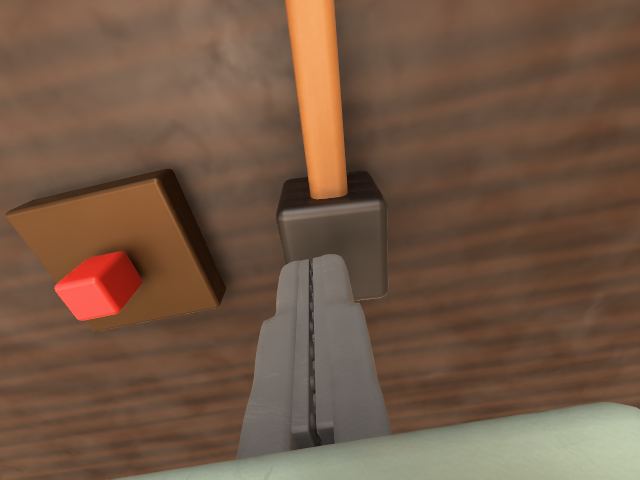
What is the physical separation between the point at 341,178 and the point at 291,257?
0.044 m

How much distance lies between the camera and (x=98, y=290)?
0.499ft

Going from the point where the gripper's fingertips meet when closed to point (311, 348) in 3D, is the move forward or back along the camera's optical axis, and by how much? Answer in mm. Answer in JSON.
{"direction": "back", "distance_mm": 60}

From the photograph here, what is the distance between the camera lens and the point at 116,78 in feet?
0.516

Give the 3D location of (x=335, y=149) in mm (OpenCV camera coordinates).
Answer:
(7, -39, 135)

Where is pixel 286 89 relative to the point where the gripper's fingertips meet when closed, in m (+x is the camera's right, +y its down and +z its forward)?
(-0.015, -0.080, 0.027)

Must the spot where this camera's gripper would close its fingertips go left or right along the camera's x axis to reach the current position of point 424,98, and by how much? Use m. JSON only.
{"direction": "right", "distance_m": 0.058}

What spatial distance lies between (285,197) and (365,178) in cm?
4.5

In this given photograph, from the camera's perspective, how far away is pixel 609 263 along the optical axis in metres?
0.221

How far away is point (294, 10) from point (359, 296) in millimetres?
126

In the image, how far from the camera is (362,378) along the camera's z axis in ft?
0.205

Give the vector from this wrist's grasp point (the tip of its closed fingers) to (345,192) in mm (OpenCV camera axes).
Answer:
(14, -24, 12)

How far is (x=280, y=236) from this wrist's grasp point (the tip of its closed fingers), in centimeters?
1.9

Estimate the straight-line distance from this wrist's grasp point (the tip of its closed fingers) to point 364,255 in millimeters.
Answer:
28

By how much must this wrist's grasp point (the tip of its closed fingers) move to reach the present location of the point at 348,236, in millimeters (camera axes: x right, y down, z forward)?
(16, -3, 9)

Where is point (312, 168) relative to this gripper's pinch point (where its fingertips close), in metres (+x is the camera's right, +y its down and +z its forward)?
(-0.001, -0.033, 0.004)

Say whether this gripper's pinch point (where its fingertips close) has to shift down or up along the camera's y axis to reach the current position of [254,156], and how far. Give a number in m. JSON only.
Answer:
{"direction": "up", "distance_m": 0.049}

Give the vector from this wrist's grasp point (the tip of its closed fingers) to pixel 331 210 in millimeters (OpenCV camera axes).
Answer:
(8, -14, 4)

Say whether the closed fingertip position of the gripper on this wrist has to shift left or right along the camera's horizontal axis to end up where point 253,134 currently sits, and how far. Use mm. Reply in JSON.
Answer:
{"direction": "left", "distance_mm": 35}

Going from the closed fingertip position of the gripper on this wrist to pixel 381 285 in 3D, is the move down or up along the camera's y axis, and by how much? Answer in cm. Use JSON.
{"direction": "down", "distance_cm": 2.2}
